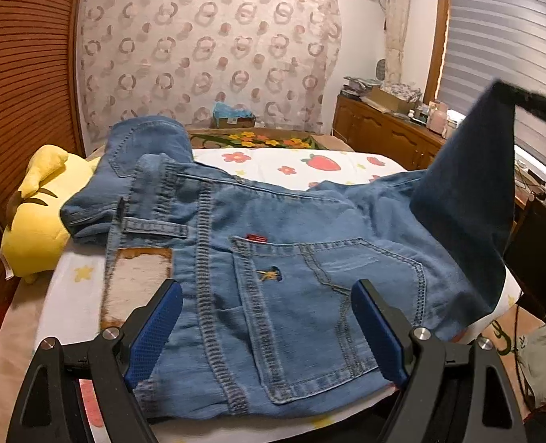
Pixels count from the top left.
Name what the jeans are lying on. a white flowered sheet
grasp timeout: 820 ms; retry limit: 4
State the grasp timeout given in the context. The grasp timeout is 820 ms.
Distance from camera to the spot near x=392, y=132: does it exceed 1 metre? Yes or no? Yes.
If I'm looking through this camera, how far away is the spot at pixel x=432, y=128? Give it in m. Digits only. 1.38
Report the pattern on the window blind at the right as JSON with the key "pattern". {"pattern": "horizontal stripes"}
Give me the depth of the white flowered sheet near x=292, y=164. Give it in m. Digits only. 0.46
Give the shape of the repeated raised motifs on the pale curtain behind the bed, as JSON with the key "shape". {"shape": "ring"}
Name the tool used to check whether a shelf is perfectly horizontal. a spirit level
